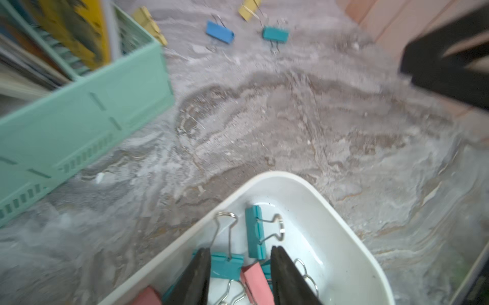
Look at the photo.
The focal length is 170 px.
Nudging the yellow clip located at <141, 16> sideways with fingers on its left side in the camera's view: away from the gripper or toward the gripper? Toward the gripper
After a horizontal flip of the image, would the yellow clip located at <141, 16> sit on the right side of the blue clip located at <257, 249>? Yes
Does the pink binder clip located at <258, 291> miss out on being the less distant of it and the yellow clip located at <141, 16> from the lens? No
